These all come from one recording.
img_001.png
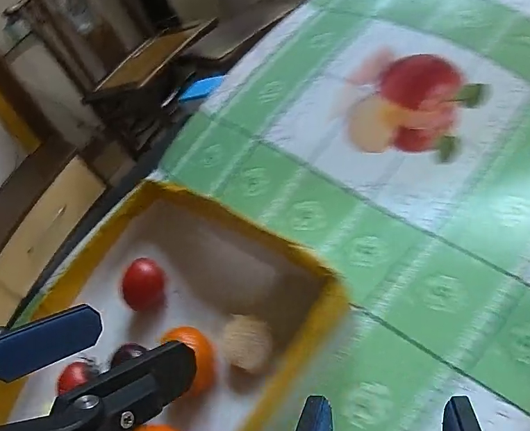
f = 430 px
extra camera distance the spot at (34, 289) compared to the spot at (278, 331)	5.6 in.
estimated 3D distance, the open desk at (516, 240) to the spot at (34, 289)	15.7 in.
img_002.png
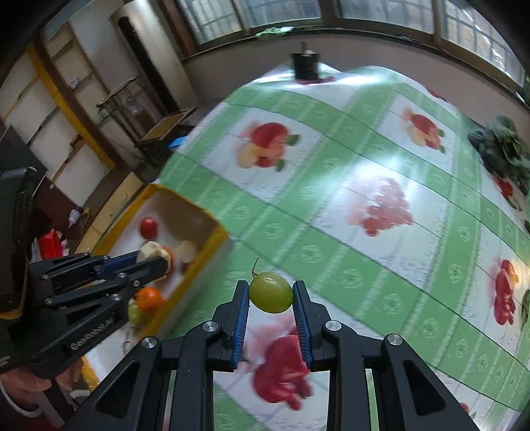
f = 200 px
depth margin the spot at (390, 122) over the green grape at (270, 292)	5.5 in.
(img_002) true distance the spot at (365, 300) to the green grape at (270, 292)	4.4 in.
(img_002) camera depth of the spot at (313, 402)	5.3 in.
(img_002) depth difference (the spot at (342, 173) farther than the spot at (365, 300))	3.1 in.
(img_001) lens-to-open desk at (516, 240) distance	8.0 in.
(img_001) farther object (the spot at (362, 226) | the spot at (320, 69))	The spot at (320, 69).
